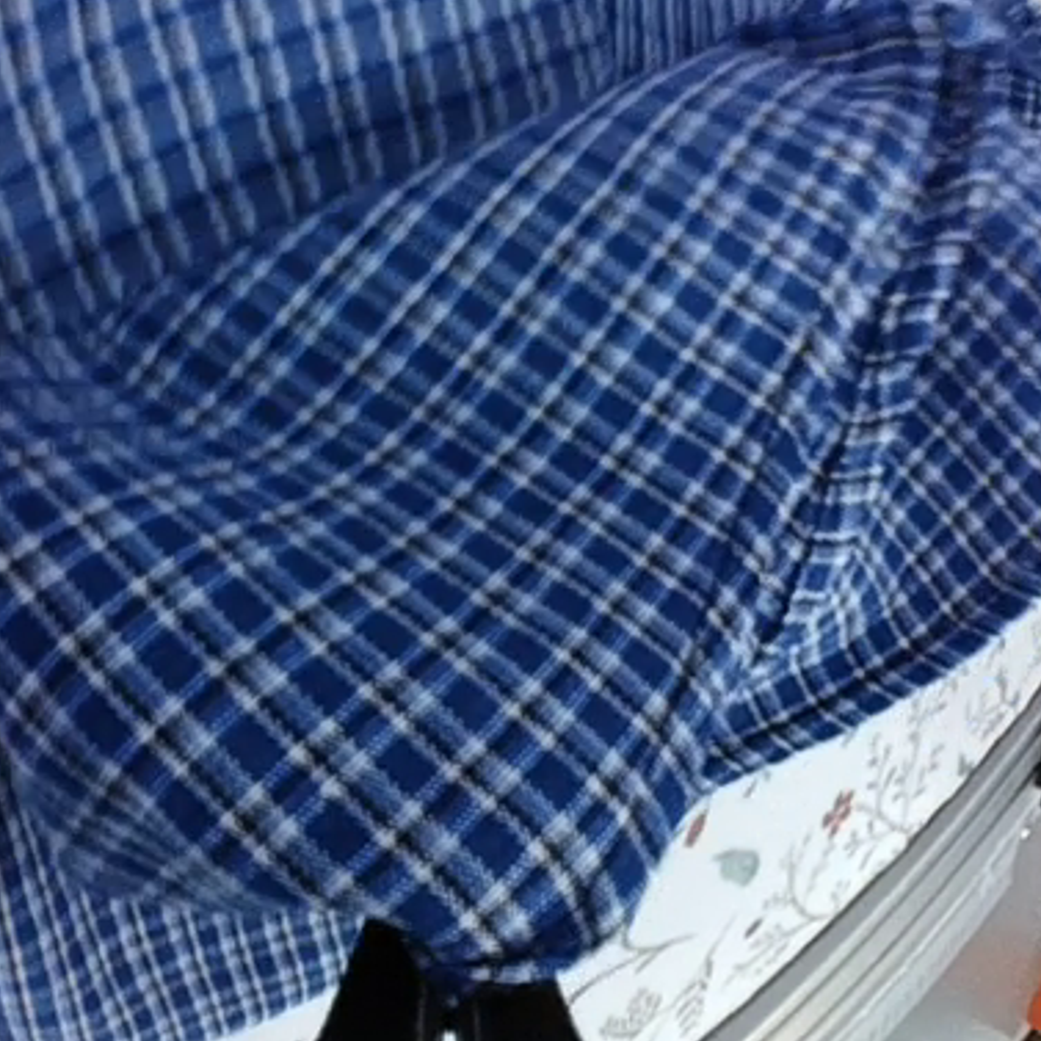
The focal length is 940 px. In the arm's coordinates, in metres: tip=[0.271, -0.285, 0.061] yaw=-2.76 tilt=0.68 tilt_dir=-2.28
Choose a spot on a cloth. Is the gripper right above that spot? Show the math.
Cloth: at (387, 390)
Where the gripper would land: (219, 675)
Error right in the picture: about 0.002 m
Error up in the picture: about 0.052 m
Picture right, in the arm's axes = (cos(yaw), sin(yaw)) = (cos(-2.76), sin(-2.76)) = (-0.928, -0.372)
Picture up, in the arm's axes = (-sin(yaw), cos(yaw)) = (0.372, -0.928)
Move = error right * picture right + error up * picture up = 0.002 * (-0.928, -0.372) + 0.052 * (0.372, -0.928) = (0.017, -0.049) m
New position = tip + move = (0.271, -0.285) + (0.017, -0.049) = (0.288, -0.334) m
Length of the move = sqrt(0.017^2 + (-0.049)^2) = 0.052 m
Lined up (within 0.02 m)? 0.052 >= 0.02, so no
